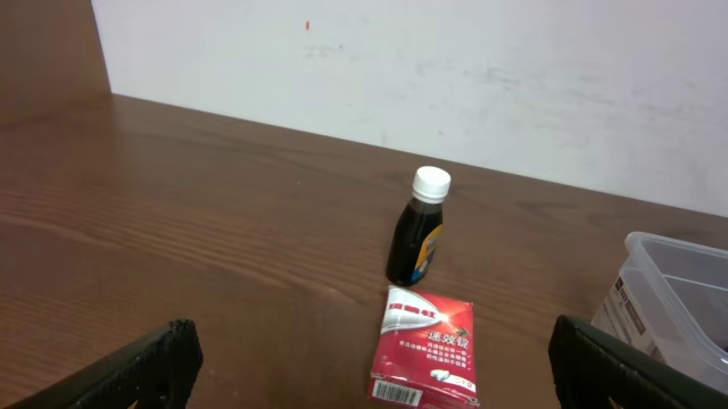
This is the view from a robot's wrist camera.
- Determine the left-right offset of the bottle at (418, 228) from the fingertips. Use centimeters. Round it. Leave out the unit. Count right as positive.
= +4
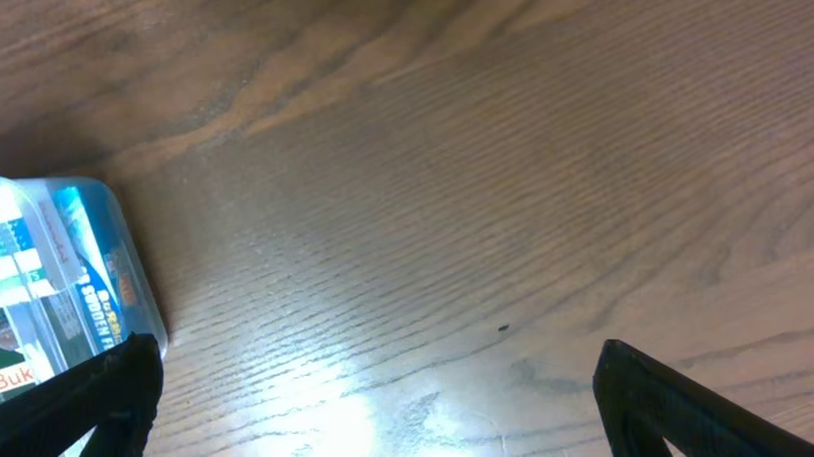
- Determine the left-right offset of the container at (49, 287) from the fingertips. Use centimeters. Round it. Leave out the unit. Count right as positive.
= -15
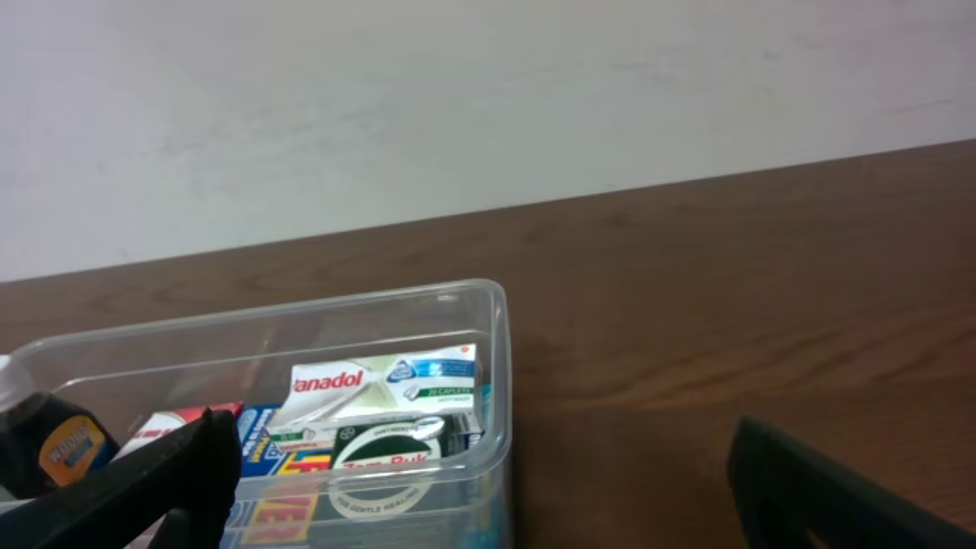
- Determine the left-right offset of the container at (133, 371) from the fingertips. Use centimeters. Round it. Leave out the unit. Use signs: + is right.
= -24
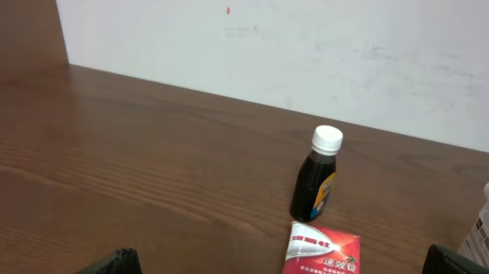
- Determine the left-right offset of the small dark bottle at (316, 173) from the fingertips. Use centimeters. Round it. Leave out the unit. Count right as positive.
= +4
